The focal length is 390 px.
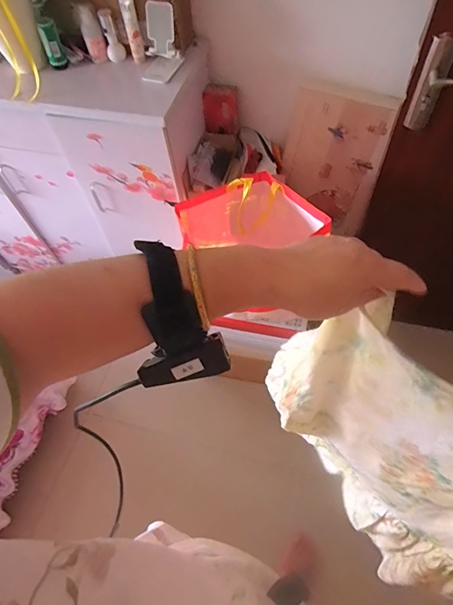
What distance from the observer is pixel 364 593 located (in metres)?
1.17

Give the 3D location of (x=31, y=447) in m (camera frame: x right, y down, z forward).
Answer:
(-0.621, 0.461, 1.235)

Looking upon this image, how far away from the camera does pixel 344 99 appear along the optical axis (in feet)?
3.10

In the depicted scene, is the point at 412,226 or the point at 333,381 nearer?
the point at 333,381

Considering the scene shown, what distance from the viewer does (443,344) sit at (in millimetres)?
1370

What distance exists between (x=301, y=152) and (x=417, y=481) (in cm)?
93.5

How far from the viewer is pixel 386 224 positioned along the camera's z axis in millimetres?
1103

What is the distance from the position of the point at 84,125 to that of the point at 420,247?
0.97 m

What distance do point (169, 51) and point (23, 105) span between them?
0.38 m

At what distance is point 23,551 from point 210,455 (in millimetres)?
1542

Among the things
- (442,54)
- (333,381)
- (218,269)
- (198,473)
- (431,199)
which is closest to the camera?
(218,269)

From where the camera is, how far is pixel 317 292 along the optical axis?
0.28 meters

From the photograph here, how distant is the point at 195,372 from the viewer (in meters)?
0.30

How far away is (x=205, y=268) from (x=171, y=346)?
0.07 m

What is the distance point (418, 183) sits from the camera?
38.73 inches

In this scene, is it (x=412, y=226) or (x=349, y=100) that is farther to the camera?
(x=412, y=226)

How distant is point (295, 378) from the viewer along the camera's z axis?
0.45 metres

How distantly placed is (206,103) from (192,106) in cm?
6.3

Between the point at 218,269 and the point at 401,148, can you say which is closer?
the point at 218,269

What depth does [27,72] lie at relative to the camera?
939 mm

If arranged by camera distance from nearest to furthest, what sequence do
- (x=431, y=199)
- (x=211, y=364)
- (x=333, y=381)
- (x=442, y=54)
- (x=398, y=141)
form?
(x=211, y=364) < (x=333, y=381) < (x=442, y=54) < (x=398, y=141) < (x=431, y=199)

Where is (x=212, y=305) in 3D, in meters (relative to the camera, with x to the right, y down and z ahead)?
(-0.009, 0.002, 0.270)

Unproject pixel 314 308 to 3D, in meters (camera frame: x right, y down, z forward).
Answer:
(0.067, 0.005, 0.292)
